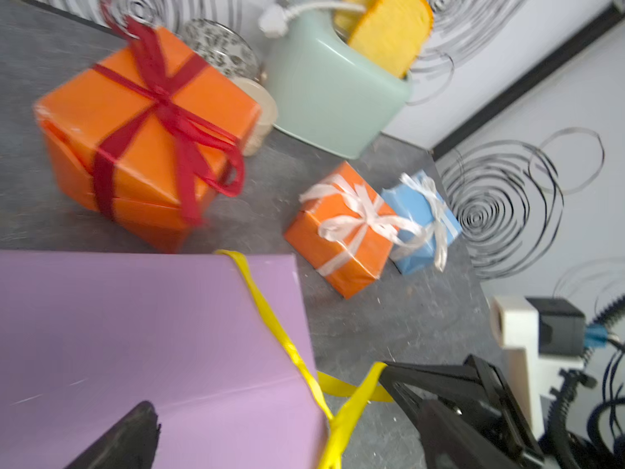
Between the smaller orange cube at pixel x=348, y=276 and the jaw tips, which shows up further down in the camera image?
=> the jaw tips
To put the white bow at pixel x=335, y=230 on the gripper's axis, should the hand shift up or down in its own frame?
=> down
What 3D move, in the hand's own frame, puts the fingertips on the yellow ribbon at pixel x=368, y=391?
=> right: 2.7 in, then down: 4.6 in, then forward: 3.9 in
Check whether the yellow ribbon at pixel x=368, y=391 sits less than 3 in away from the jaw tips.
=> no
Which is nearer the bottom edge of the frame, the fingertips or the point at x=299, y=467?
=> the point at x=299, y=467
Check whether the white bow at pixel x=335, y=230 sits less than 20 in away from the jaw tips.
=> yes
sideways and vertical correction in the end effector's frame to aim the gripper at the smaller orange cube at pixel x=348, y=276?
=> right: 3.5 in, then down: 4.7 in
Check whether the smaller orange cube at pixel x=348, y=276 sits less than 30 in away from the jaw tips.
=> yes
